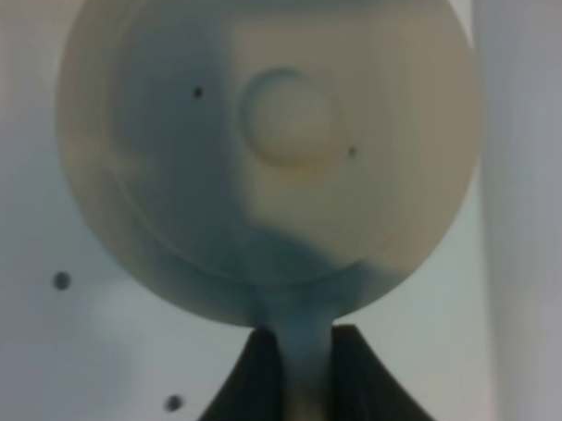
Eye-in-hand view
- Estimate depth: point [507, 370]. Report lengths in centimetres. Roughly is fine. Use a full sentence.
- From where the picture was taken, point [507, 370] is about 51 cm away.
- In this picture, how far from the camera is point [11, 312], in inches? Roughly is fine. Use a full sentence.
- The estimated depth of point [11, 312] from the camera is 8 in.
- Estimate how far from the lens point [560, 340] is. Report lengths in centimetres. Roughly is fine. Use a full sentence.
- Point [560, 340] sits 47 cm from the camera.
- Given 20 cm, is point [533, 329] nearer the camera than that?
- No
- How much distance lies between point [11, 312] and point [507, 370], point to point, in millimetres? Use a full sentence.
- Measured point to point, point [11, 312] and point [507, 370] are 448 mm apart.
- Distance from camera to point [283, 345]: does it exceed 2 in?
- Yes
